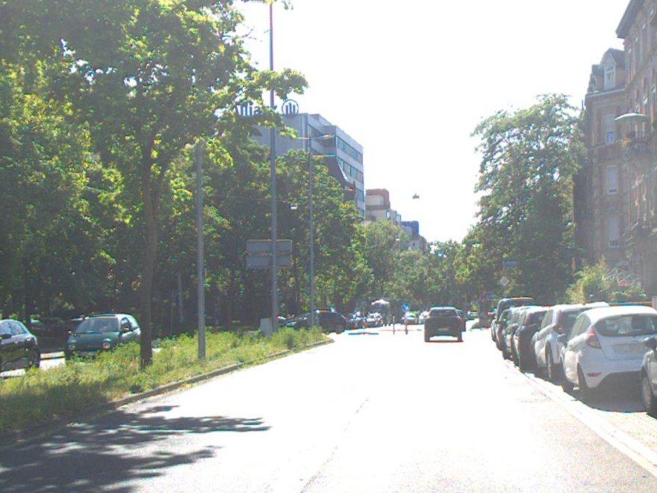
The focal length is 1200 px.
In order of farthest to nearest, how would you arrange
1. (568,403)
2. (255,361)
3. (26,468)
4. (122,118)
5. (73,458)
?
(255,361), (122,118), (568,403), (73,458), (26,468)

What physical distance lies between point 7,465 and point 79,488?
1956 millimetres

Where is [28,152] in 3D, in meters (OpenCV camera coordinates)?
(-12.68, -3.78, 53.02)

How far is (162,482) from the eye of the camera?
1056 centimetres

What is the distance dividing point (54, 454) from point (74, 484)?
6.75 feet

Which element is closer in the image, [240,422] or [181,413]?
[240,422]

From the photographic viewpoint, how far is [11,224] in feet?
167

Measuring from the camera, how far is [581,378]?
1967 cm

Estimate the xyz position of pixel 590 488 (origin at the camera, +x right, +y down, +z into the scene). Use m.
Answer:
(2.19, 1.93, 9.83)

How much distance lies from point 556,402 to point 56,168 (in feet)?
129

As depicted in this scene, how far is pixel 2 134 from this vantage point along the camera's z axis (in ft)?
171

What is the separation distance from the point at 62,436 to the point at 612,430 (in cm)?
658

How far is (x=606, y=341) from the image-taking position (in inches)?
744

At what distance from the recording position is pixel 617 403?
17.9 meters

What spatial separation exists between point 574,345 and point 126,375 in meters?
8.32

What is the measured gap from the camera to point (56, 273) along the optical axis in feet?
211

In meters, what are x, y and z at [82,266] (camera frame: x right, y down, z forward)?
(-13.01, 1.04, 65.66)

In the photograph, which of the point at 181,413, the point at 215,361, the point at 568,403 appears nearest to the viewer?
the point at 181,413

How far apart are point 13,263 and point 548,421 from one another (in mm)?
47078

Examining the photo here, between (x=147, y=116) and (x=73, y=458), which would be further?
(x=147, y=116)

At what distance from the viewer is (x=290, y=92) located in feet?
84.5

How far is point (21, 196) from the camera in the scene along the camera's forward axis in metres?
51.9

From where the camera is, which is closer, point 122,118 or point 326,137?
point 122,118
